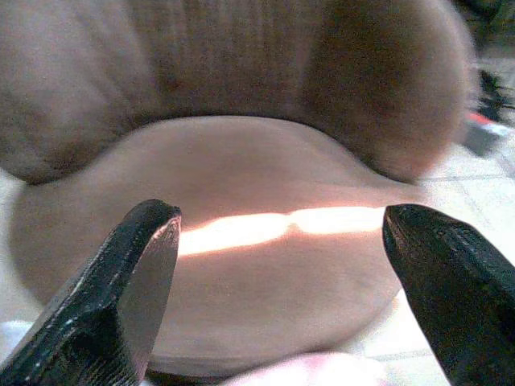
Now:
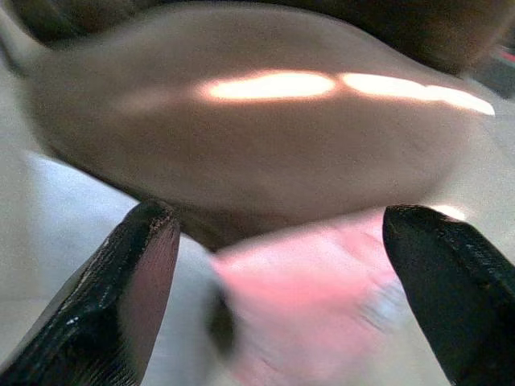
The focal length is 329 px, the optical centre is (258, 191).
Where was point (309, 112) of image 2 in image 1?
[262, 260]
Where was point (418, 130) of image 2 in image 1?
[366, 265]
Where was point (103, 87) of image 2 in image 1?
[74, 239]
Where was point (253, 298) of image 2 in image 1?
out of view
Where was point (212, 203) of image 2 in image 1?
[172, 359]
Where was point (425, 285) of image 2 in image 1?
on the gripper
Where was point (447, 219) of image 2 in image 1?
on the gripper
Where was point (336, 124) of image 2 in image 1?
[287, 270]
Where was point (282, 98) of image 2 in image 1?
[237, 247]
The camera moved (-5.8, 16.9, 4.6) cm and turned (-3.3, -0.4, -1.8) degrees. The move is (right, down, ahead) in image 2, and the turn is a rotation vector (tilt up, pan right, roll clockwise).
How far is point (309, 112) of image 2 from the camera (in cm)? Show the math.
In image 1: (262, 260)
Lens distortion: small
Corrected for the turn = (262, 260) rotated by (3.3, 0.4, 1.8) degrees = (262, 241)
Disparity in y = 241 - 112 = 129 px
Pixels from centre = 241 - 191 = 50 px
Depth = (focal length * move down - pixels from centre * move ahead) / disparity = (329 * 16.9 - 50 * 4.6) / 129 = (5560.1 - 230) / 129 = 5330.1 / 129 = 41.3 cm
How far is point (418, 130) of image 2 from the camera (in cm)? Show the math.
In image 1: (366, 265)
Lens distortion: small
Corrected for the turn = (366, 265) rotated by (3.3, 0.4, 1.8) degrees = (365, 249)
Disparity in y = 249 - 130 = 119 px
Pixels from centre = 249 - 191 = 58 px
Depth = (focal length * move down - pixels from centre * move ahead) / disparity = (329 * 16.9 - 58 * 4.6) / 119 = (5560.1 - 266.8) / 119 = 5293.3 / 119 = 44.5 cm
